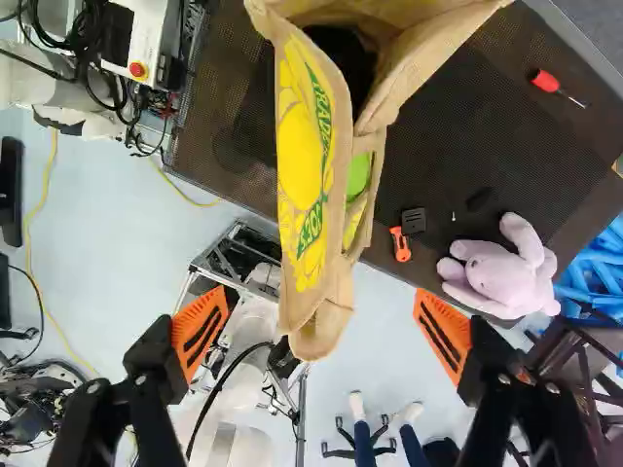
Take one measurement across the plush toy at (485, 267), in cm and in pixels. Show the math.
Physical size ≈ 28.3 cm
Endpoints: (438, 272), (555, 261)
Size in pixels = √((555 - 438)² + (272 - 261)²) = 118 px
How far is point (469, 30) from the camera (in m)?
0.187
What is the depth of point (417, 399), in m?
1.846
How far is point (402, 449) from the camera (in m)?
2.047
